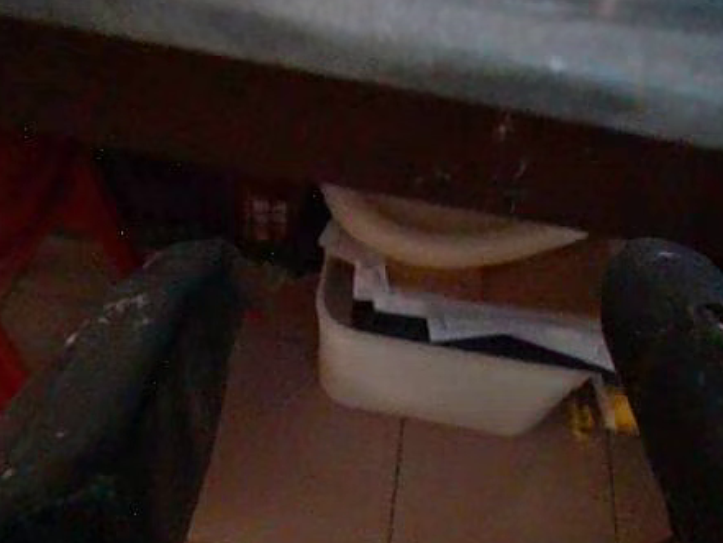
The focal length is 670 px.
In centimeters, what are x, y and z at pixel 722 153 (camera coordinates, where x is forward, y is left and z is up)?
(16.6, -9.2, 3.0)

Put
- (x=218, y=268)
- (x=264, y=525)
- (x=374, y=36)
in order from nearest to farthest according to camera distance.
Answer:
(x=218, y=268) < (x=374, y=36) < (x=264, y=525)

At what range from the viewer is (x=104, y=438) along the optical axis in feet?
0.202

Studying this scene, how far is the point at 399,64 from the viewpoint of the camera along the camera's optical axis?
6.29 inches

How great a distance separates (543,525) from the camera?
0.818 metres

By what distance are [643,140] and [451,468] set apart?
735mm

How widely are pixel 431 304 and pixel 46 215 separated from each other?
34.4 cm

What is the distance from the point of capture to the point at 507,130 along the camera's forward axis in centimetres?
17.9

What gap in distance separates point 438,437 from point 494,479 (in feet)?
0.281

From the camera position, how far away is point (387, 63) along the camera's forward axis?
16.0cm

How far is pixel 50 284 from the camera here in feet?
2.916

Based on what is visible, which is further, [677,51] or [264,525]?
[264,525]

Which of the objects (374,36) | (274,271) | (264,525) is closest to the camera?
(374,36)

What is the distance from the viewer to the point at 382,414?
2.868 ft

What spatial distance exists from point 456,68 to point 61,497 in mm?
131

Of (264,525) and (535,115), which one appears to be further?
(264,525)

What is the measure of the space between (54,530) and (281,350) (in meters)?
0.849

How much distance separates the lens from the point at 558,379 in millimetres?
695

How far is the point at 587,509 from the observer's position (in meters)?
0.834

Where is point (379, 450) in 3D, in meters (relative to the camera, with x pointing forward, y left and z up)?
(0.849, -0.023, -0.223)

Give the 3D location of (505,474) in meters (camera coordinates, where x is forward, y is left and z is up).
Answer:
(0.849, -0.182, -0.255)

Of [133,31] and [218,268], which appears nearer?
[218,268]

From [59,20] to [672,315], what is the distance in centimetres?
15.4
